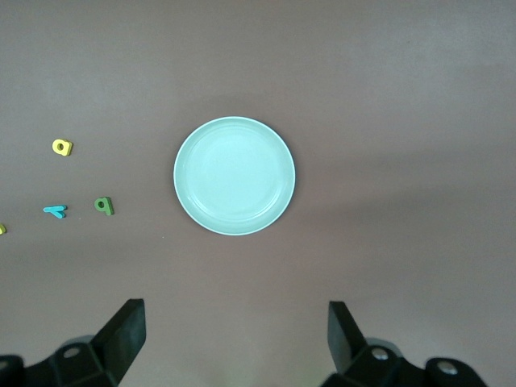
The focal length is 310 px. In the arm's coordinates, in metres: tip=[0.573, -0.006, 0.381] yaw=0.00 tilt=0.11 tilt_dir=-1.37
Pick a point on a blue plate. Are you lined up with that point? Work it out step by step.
Blue plate: pixel (234, 168)
Spot straight below the gripper: (246, 180)
Offset right in the image ≈ -0.020 m
Offset up in the image ≈ 0.020 m
Image right, in the arm's axes = (cos(yaw), sin(yaw)) = (cos(0.00), sin(0.00)) = (1.000, 0.000)
Image up, in the arm's axes = (-sin(yaw), cos(yaw)) = (0.000, 1.000)
Move = offset right × image right + offset up × image up = -0.020 × (1.000, 0.000) + 0.020 × (0.000, 1.000) = (-0.020, 0.020) m
New position = tip + move = (0.573, -0.006) + (-0.020, 0.020) = (0.553, 0.014) m
Length of the move = √((-0.020)² + 0.020²) = 0.028 m
Lined up (within 0.02 m)? 0.028 ≥ 0.02, so no
